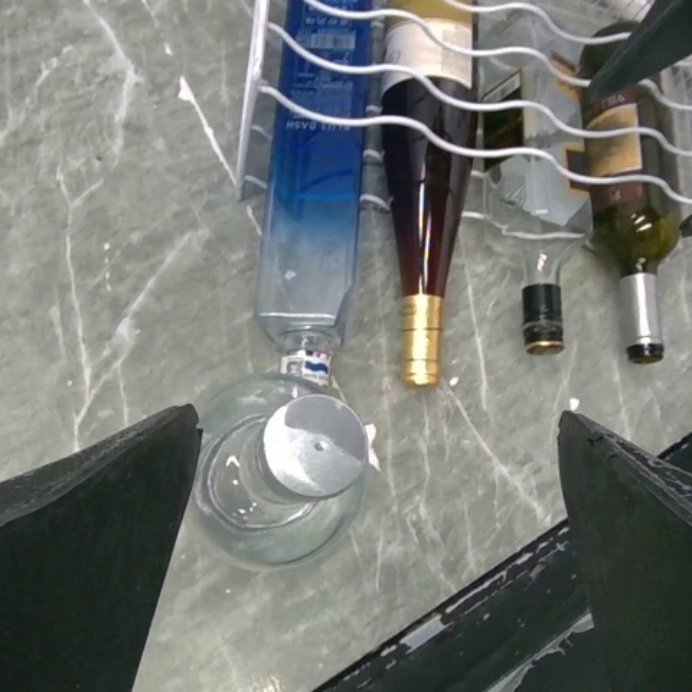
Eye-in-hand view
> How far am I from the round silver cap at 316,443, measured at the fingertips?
4.7 cm
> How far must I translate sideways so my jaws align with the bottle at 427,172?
2.1 cm to the right
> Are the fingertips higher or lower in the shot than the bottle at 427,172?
lower
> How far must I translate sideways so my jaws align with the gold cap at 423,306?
1.9 cm to the right
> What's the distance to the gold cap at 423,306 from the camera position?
43.7 cm
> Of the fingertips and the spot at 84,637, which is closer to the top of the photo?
the fingertips
